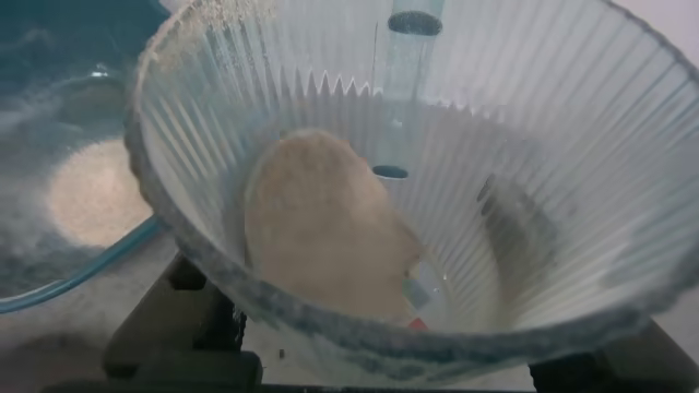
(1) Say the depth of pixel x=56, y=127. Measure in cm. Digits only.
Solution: 27.1
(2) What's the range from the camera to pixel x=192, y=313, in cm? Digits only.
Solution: 7.4
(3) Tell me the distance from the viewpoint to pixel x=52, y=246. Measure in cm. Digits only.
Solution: 23.7
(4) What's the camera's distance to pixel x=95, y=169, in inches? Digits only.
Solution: 10.5
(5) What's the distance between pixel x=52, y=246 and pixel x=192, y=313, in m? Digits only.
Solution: 0.233
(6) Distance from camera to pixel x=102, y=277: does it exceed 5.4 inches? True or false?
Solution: True.
